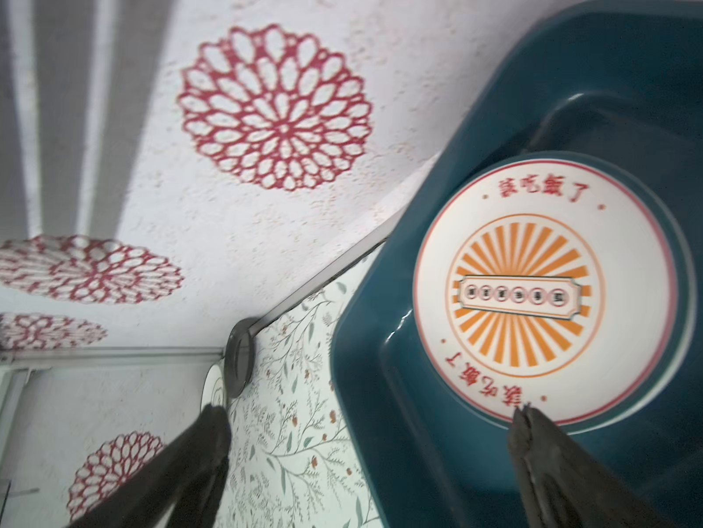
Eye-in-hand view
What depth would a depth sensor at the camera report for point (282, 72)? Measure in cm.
24.0

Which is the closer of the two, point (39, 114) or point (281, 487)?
point (39, 114)

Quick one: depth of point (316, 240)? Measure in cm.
46.2

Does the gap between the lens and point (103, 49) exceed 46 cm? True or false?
false

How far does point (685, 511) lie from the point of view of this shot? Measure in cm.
14.1

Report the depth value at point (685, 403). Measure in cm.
15.7

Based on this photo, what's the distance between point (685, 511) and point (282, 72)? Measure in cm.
36.4

